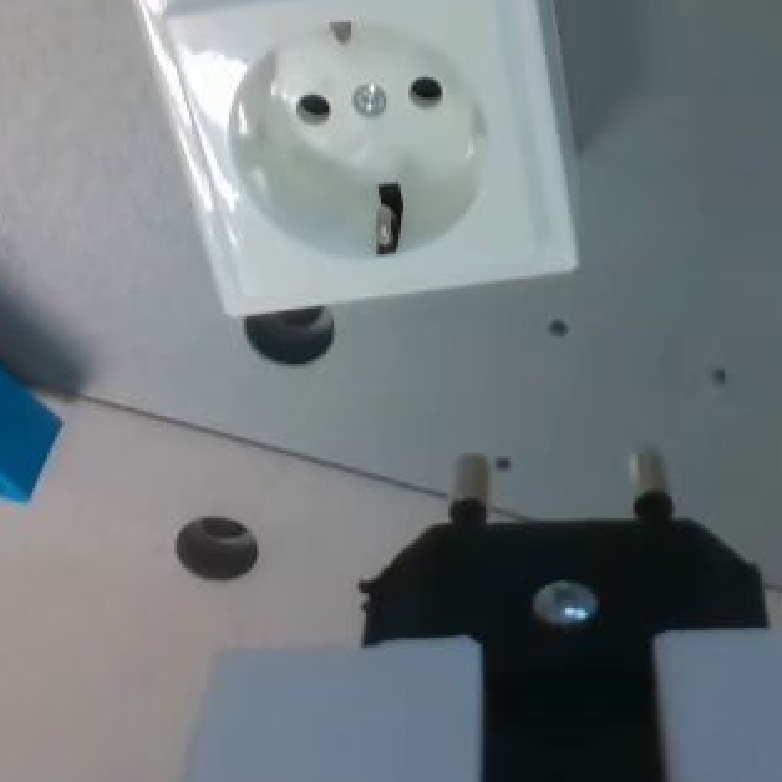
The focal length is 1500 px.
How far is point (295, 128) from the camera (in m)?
0.250
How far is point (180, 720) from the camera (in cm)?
36.3
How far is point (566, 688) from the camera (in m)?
0.109
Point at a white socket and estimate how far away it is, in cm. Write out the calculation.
Location: (352, 28)
Edges: (169, 110), (556, 51)
Size in pixels = sqrt((556 - 169)^2 + (110 - 51)^2) = 391 px
True size: about 6.1 cm
Depth = focal length * true size / size in pixels = 1500 * 6.1 / 391 = 23.4 cm
